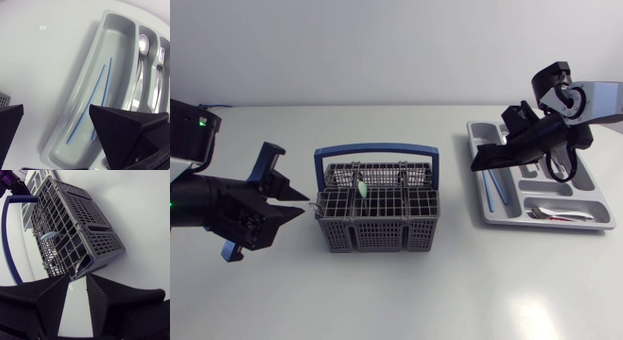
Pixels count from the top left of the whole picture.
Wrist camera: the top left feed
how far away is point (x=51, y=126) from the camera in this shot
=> About 19.0 centimetres from the camera.
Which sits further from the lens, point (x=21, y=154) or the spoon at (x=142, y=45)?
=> The spoon at (x=142, y=45) lies farther out.
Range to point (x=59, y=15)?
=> That's 28.8 centimetres.
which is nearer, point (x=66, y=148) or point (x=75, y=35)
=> Point (x=66, y=148), by the look of it.
